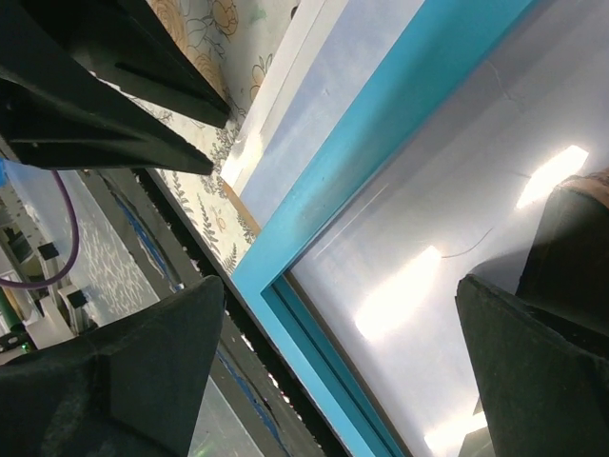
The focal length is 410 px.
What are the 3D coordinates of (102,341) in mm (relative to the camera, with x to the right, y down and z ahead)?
(-42, 24, 90)

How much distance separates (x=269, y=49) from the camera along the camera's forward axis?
179 millimetres

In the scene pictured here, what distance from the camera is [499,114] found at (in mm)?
113

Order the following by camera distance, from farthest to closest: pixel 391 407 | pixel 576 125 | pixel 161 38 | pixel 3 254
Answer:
pixel 3 254
pixel 391 407
pixel 161 38
pixel 576 125

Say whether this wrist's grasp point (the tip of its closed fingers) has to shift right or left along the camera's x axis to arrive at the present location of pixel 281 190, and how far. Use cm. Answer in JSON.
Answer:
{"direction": "left", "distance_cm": 2.5}

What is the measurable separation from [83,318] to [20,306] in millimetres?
1690

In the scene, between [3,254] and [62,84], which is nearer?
[62,84]

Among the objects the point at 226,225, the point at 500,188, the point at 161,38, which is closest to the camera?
the point at 500,188

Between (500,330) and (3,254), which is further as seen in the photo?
(3,254)

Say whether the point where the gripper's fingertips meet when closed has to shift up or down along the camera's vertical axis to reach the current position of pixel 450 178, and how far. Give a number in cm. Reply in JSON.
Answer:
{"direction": "up", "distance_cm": 3.6}

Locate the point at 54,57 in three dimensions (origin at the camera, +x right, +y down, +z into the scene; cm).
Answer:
(-8.0, -5.5, 14.1)

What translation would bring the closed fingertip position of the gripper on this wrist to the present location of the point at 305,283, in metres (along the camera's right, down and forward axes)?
(-0.012, 0.009, 0.069)

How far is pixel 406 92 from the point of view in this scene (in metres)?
0.126

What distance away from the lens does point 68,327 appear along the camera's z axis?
3.196 ft

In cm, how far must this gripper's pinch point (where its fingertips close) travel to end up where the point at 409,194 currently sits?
4.1

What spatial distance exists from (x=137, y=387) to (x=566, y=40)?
127 mm

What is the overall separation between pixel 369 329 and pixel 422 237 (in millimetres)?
65

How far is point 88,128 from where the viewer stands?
0.582 feet

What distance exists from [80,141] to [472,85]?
0.502 ft

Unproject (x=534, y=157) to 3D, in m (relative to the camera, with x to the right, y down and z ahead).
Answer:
(0.065, -0.020, 0.110)

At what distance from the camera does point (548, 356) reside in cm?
8.0

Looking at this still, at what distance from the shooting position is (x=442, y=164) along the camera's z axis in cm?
13.2

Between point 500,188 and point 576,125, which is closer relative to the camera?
point 576,125

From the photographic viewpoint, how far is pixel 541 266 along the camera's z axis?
0.114 meters

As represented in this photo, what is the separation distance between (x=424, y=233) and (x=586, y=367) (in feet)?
0.278

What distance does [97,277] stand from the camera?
62.1 centimetres

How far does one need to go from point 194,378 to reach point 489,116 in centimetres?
11.5
